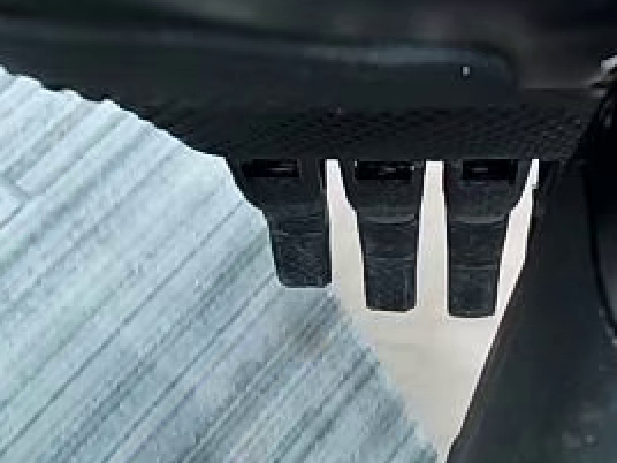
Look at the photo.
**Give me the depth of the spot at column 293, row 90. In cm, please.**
6.4 cm.

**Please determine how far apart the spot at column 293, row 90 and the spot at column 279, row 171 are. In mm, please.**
75 mm.

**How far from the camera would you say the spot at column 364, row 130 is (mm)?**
89 mm.

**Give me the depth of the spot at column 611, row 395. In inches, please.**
2.2 in.

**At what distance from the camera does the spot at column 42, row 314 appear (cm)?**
58.8 cm.

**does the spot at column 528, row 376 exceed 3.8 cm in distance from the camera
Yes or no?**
Yes.

